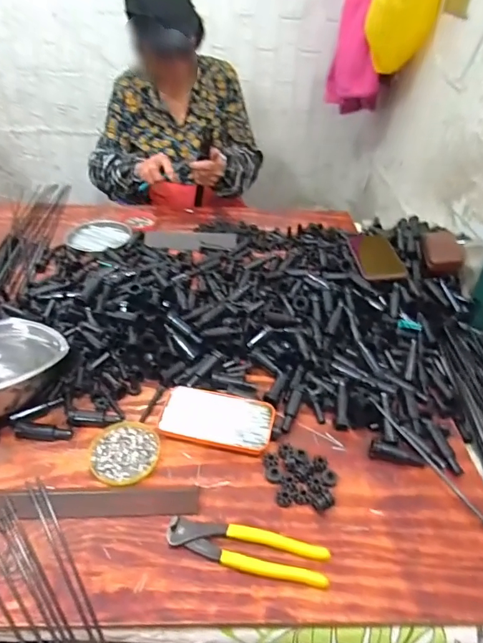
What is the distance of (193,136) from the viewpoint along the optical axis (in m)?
1.324

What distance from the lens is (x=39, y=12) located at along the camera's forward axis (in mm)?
1529

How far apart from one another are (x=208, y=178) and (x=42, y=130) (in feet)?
3.469

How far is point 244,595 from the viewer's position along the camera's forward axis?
42.8 cm

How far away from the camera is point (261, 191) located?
2.114 meters

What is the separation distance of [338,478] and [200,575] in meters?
0.193

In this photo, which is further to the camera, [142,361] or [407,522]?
[142,361]

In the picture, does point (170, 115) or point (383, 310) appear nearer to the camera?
point (383, 310)

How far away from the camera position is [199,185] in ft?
3.952

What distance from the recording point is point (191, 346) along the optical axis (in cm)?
67.0

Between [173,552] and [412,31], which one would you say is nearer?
[173,552]

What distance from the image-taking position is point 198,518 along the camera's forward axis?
1.592 feet

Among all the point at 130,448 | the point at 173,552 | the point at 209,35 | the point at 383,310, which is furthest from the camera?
the point at 209,35

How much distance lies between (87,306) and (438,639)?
0.615 metres

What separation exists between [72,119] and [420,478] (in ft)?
6.077

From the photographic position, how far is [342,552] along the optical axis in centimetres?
46.2

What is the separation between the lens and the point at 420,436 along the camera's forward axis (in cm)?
56.9

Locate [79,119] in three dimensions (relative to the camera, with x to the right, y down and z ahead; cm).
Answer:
(-66.1, -82.7, 180.0)

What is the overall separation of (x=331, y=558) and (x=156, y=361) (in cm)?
34.0

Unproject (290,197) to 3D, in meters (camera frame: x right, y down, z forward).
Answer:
(0.235, -0.598, 2.117)

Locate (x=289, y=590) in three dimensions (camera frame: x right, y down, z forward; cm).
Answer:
(4.7, 26.3, 42.9)

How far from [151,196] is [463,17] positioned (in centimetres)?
92.5

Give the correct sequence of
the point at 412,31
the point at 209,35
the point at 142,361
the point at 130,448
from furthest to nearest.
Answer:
the point at 209,35 > the point at 412,31 > the point at 142,361 > the point at 130,448
